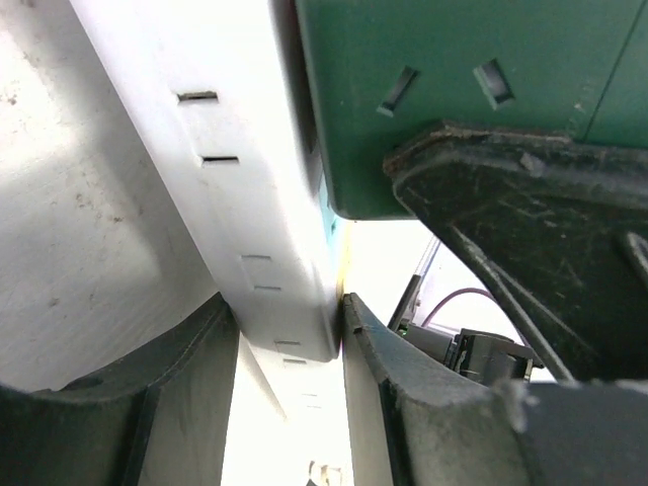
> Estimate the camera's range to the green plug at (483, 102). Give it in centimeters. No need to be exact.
7 centimeters or so.
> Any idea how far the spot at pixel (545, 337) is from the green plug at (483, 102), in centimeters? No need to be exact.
About 5 centimeters, straight-line.
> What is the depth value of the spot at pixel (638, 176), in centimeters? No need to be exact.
That's 6 centimeters.
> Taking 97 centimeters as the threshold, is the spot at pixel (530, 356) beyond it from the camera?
no
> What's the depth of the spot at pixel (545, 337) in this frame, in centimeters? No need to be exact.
It's 9 centimeters away.
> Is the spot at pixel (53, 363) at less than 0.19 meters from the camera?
yes
